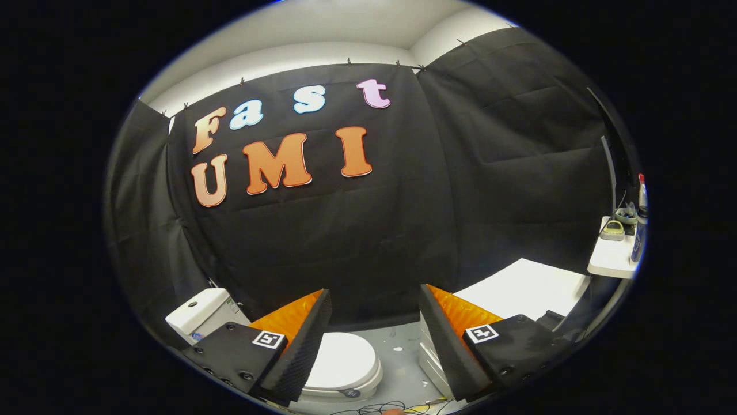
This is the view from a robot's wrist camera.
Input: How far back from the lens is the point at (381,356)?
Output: 83.8 cm
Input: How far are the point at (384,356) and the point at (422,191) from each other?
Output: 123.9 cm
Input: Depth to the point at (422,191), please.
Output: 116.4 cm
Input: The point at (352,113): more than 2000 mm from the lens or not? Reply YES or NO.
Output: NO
